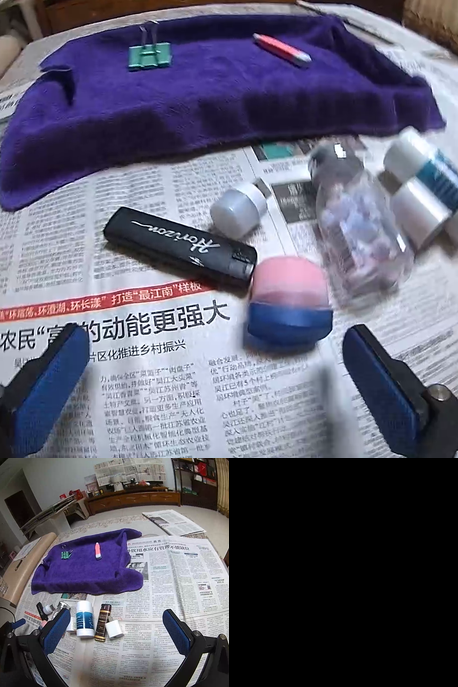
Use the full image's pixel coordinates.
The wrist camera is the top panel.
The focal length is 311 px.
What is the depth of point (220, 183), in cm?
18.2
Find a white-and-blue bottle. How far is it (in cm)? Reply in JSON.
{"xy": [436, 187], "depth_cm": 14.9}
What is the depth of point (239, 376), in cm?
12.2
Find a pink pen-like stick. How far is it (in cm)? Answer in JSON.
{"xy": [282, 48], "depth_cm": 27.7}
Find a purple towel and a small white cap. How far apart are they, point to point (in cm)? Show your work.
Purple towel: at (202, 101), depth ≈ 17.6 cm
Small white cap: at (239, 209), depth ≈ 14.8 cm
Difference across the image ≈ 7.3 cm
Depth difference = 17.6 - 14.8 = 2.8 cm
Distance = √(difference across the image² + depth difference²) = √(7.3² + 2.8²) = 7.8 cm
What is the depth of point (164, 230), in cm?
15.1
